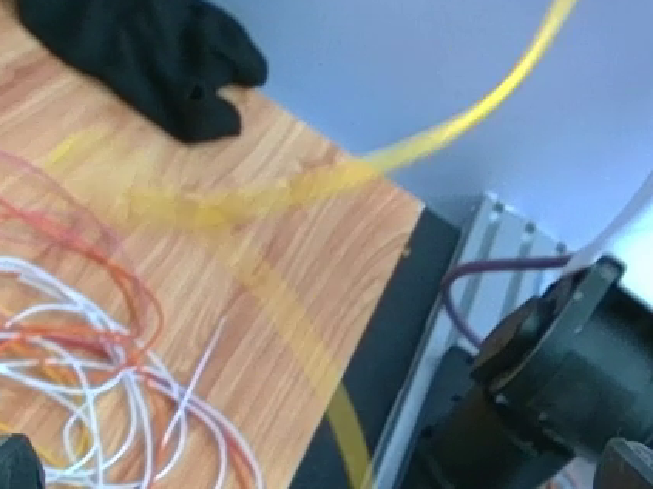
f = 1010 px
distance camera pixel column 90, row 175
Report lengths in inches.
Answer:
22.6in
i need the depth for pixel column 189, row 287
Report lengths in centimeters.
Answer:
54.8cm
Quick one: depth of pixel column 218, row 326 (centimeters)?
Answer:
53.7cm
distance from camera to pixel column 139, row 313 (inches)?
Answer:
20.2in
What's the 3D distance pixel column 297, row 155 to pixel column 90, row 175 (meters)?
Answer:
0.176m
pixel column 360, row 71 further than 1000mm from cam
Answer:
no
